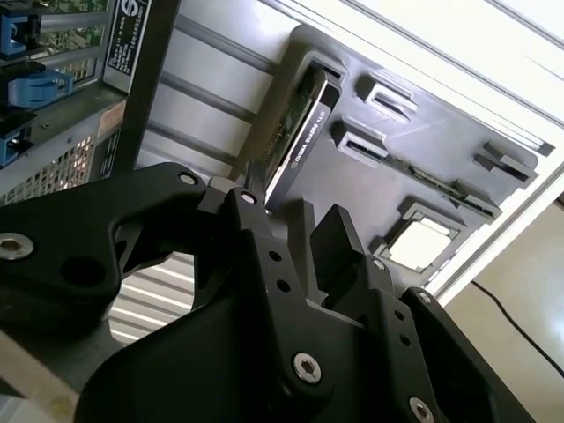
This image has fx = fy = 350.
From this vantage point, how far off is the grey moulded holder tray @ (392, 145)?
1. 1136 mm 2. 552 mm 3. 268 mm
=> 3
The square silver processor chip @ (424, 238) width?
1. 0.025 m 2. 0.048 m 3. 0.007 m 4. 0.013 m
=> 2
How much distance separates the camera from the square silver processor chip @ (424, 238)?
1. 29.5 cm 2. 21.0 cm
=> 1
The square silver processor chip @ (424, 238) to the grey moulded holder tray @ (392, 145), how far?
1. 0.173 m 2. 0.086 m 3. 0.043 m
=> 2
